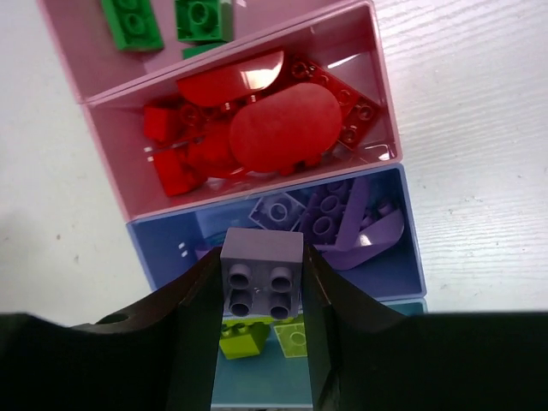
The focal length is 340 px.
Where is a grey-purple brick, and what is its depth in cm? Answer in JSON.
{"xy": [261, 274], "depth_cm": 13.0}
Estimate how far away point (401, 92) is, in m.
0.22
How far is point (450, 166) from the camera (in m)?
0.23
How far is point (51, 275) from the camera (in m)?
0.35
